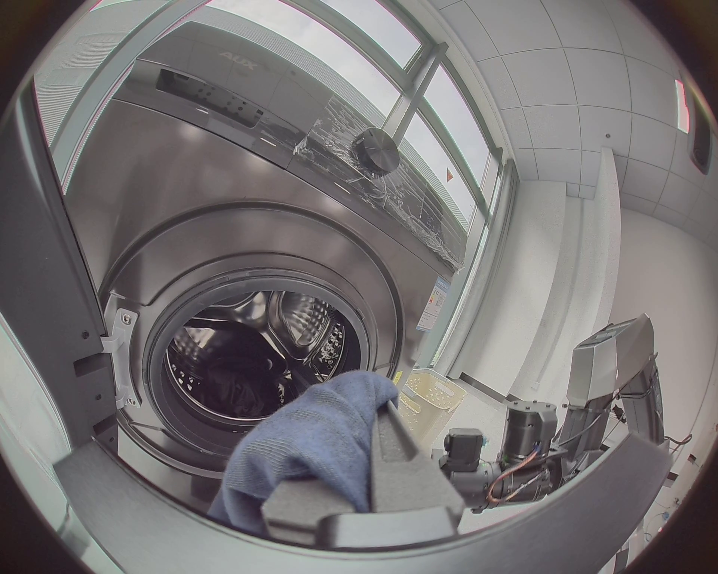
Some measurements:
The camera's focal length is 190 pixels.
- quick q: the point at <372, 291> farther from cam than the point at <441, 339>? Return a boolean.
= False
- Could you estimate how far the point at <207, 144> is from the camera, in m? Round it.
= 0.12
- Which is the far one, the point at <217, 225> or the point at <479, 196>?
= point at <479, 196>
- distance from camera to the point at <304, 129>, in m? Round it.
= 0.15
